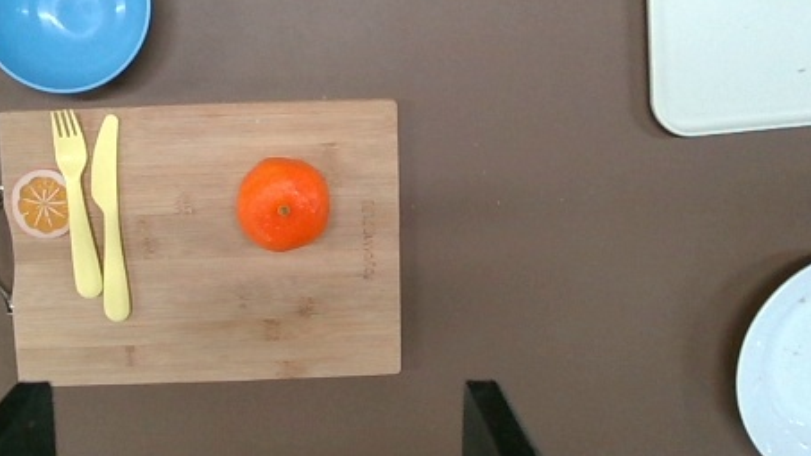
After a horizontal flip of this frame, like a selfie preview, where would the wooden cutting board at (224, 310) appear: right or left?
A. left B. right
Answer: B
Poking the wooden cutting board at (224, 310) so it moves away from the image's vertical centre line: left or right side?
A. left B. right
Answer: B
